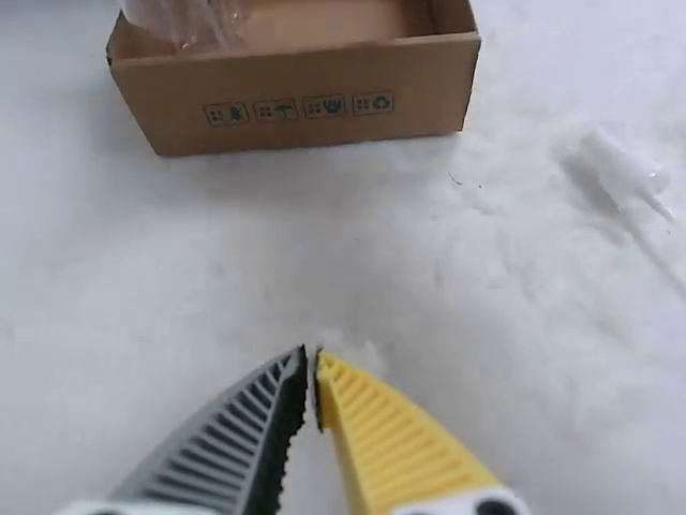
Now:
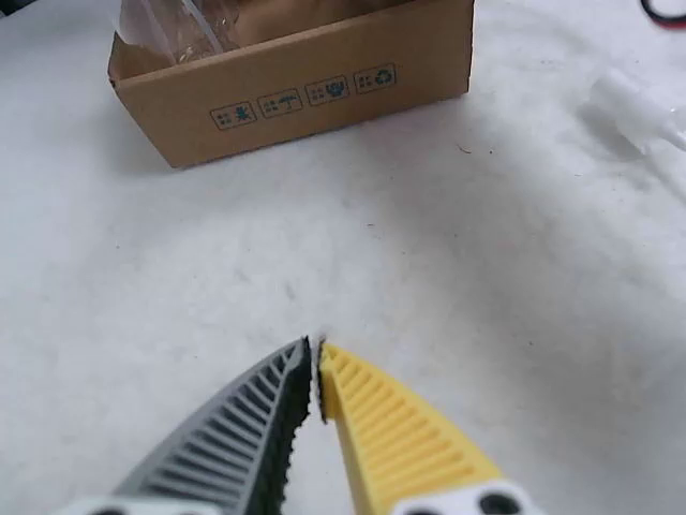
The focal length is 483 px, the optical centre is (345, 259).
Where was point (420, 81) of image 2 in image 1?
[421, 109]
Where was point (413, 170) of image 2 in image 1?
[403, 193]
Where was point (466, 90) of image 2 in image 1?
[461, 129]
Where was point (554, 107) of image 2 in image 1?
[543, 154]
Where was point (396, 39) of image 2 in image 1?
[404, 66]
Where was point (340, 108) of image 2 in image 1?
[339, 124]
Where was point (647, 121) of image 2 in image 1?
[628, 180]
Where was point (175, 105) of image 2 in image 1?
[174, 95]
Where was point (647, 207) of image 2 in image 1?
[621, 260]
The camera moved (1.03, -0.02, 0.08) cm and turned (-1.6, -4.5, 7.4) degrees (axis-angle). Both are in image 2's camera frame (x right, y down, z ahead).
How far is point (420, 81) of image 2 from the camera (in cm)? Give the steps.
Same point in image 1: (421, 109)
Lens distortion: small
Corrected for the turn = (421, 109) rotated by (1.6, 4.5, -7.4) degrees = (440, 81)
Disparity in x = 440 − 420 = 20 px
Pixels from centre = 440 − 345 = 95 px
Depth = (focal length × move right − pixels from centre × move ahead) ÷ disparity = (483 × 1.03 − 95 × 0.08) ÷ 20 = (497.49 − 7.6) ÷ 20 = 489.89 ÷ 20 = 24.5 cm
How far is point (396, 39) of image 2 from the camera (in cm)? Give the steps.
Same point in image 1: (404, 66)
Lens distortion: small
Corrected for the turn = (404, 66) rotated by (1.6, 4.5, -7.4) degrees = (417, 39)
Disparity in x = 417 − 396 = 21 px
Pixels from centre = 417 − 345 = 72 px
Depth = (focal length × move right − pixels from centre × move ahead) ÷ disparity = (483 × 1.03 − 72 × 0.08) ÷ 21 = (497.49 − 5.76) ÷ 21 = 491.73 ÷ 21 = 23.4 cm
